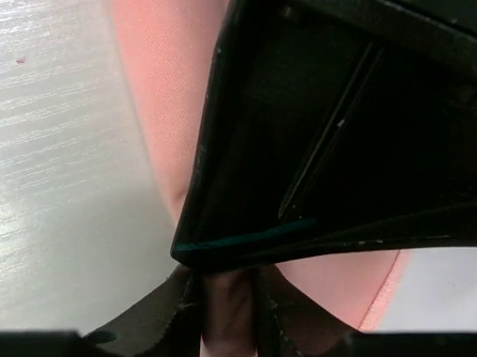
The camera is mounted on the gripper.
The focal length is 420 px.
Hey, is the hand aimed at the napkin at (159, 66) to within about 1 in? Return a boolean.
false
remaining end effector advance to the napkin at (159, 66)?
1.2 in
